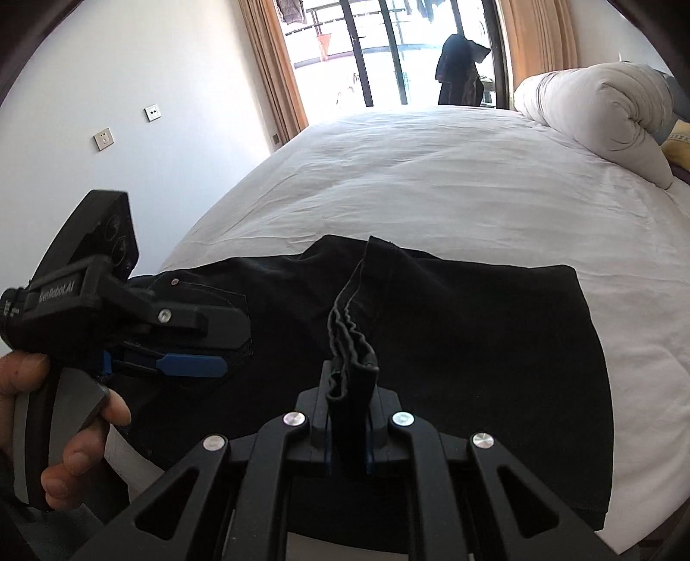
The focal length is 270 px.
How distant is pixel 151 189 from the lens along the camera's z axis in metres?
0.906

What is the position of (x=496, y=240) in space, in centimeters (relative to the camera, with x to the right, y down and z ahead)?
(18.5, -7.3, 28.4)

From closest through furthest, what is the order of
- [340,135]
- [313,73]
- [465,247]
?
[465,247]
[340,135]
[313,73]

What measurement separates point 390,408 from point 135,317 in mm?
120

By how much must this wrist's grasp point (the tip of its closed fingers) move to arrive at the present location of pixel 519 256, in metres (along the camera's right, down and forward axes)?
(0.200, -0.086, 0.129)

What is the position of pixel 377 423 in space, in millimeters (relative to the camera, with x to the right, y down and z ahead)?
(11, 40, 79)

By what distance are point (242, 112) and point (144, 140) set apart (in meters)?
0.908

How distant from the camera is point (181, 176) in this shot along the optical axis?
3.520ft

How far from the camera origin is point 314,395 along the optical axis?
9.6 centimetres

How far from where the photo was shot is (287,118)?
1.902 metres

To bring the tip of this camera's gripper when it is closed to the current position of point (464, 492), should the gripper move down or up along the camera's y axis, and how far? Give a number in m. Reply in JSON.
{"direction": "down", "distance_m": 0.020}

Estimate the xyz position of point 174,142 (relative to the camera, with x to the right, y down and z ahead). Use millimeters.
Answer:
(-871, -798, 965)

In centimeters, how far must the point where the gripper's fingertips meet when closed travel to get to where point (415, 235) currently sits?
23.0

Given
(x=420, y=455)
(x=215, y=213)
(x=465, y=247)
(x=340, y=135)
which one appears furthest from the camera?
(x=340, y=135)

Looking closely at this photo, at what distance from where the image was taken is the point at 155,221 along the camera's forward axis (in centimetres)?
96.2

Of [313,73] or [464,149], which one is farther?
[313,73]

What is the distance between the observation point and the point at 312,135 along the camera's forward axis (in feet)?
2.682

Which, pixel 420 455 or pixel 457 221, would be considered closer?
pixel 420 455

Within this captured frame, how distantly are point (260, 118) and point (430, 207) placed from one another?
6.619 feet

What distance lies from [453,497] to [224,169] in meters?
1.771

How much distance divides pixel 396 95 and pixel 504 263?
2479mm

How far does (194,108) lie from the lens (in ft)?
3.389

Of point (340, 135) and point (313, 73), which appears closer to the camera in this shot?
point (340, 135)

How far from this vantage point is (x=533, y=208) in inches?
12.74

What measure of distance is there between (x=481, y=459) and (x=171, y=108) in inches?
63.99

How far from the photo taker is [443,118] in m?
0.809

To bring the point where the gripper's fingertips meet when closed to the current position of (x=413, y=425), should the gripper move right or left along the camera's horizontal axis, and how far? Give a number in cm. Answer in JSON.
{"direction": "right", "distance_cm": 2.0}
